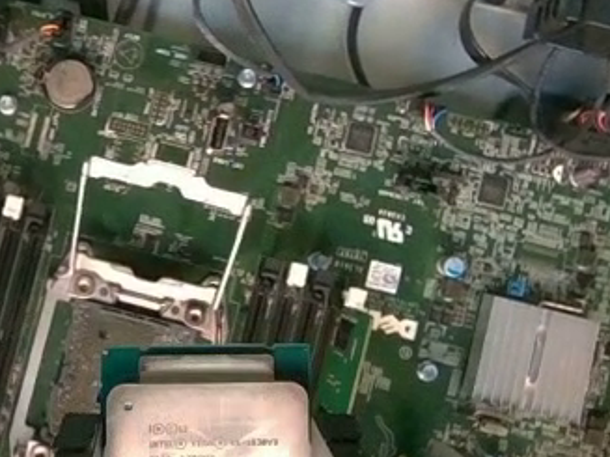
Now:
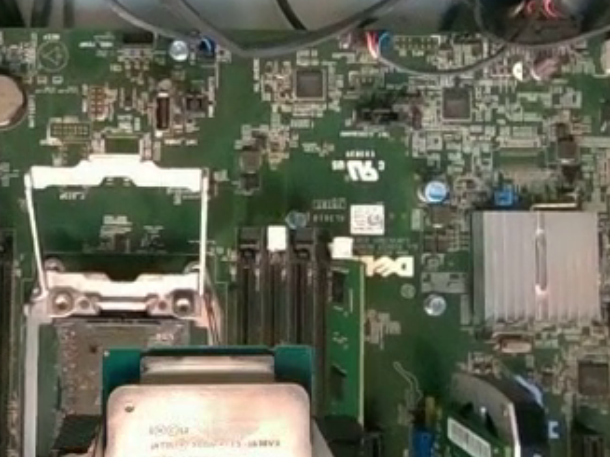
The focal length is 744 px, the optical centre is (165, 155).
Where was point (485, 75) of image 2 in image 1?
[527, 170]
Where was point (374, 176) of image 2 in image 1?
[399, 238]
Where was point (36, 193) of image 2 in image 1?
[89, 180]
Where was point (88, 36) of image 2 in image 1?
[165, 44]
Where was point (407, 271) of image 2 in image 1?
[409, 334]
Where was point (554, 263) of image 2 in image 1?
[549, 361]
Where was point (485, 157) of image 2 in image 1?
[508, 246]
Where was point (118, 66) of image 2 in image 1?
[187, 79]
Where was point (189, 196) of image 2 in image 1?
[224, 216]
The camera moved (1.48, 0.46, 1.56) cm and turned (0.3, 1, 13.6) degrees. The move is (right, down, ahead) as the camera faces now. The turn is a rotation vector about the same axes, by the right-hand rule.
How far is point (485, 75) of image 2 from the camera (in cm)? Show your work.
Match in image 1: (527, 170)
Lens distortion: small
With the camera's turn undone = (527, 170) rotated by (-0.3, -1, -13.6) degrees = (505, 90)
Disparity in x = 505 − 485 = 20 px
Pixels from centre = 505 − 165 = 340 px
Depth = (focal length × move right − pixels from centre × move ahead) ÷ disparity = (744 × 1.48 − 340 × 1.56) ÷ 20 = (1101.12 − 530.4) ÷ 20 = 570.72 ÷ 20 = 28.5 cm
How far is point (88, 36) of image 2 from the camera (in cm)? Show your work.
Match in image 1: (165, 44)
Lens distortion: small
With the camera's turn undone = (165, 44) rotated by (-0.3, -1, -13.6) degrees = (127, 53)
Disparity in x = 127 − 88 = 39 px
Pixels from centre = 127 − 165 = -38 px
Depth = (focal length × move right − pixels from centre × move ahead) ÷ disparity = (744 × 1.48 − (-38) × 1.56) ÷ 39 = (1101.12 − (-59.28)) ÷ 39 = 1160.4 ÷ 39 = 29.8 cm
